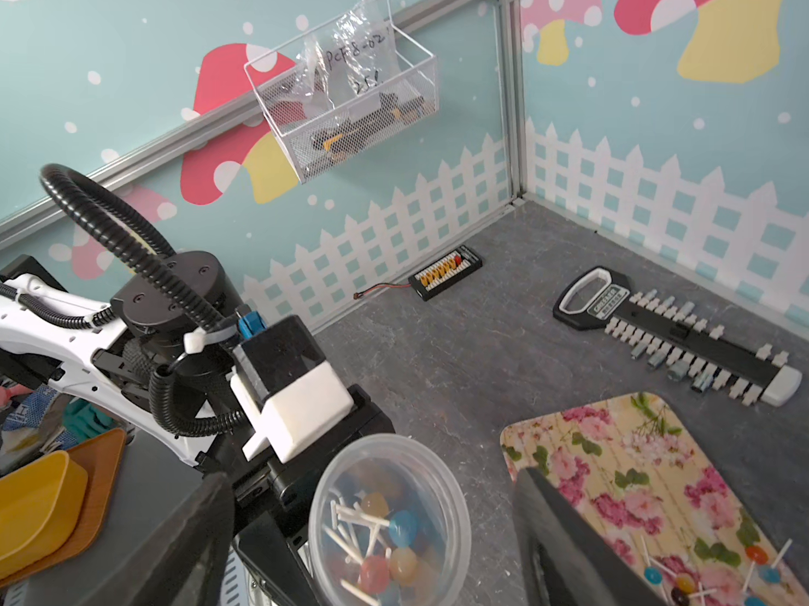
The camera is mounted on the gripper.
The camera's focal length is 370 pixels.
Quick sanity check: is the jar located at (388,529) closer than 9 cm to the end effector tips?
=> yes
